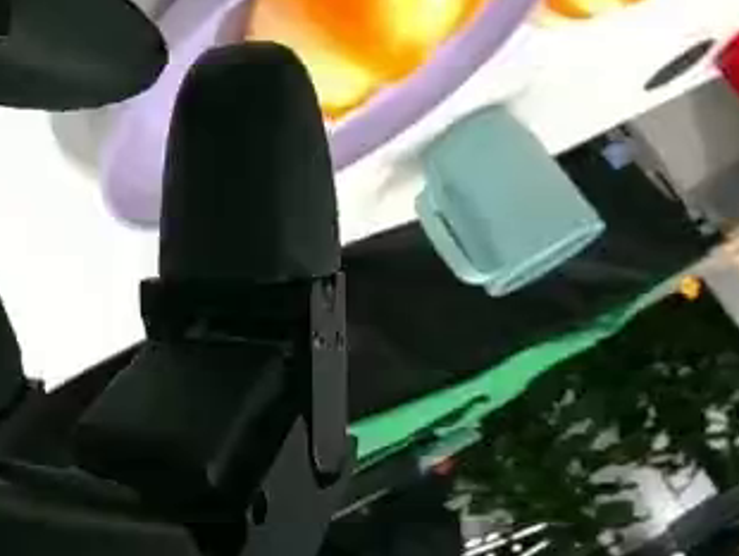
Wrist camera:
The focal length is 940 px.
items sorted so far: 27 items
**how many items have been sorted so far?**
27 items have been sorted so far.

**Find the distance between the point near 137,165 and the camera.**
That's 0.34m.

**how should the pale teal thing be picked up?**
gently, gripping it by opposite sides

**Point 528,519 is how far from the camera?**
4.58m.

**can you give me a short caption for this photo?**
a black robot gripper hovers near a pale teal object at the edge of a white table.

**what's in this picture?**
black gripper fingers are in front of a white surface with a light purple-rimmed item with an orange middle, a pale teal object by the edge, and some leafy greenery below.

